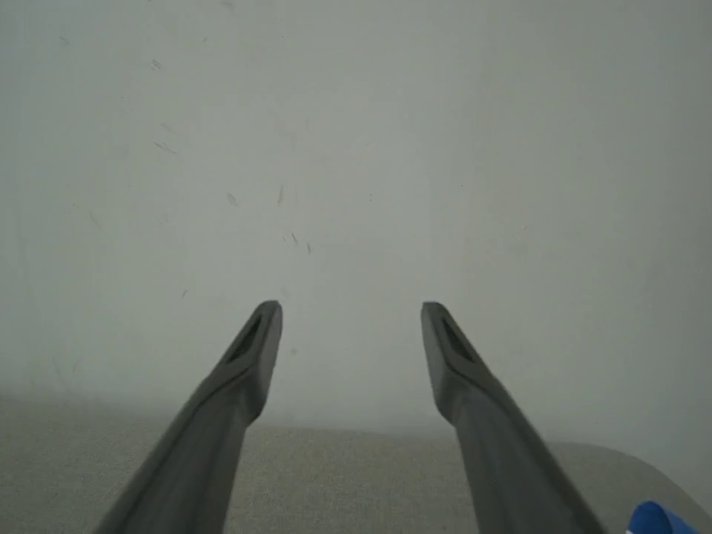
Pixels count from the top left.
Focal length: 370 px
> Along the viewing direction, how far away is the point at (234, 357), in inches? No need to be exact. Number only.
3
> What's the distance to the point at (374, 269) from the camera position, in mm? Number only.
476
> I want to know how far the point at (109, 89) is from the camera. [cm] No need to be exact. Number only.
43
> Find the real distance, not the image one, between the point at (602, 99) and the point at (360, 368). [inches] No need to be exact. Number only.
18
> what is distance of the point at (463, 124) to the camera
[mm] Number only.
422
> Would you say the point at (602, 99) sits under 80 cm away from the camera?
Yes.
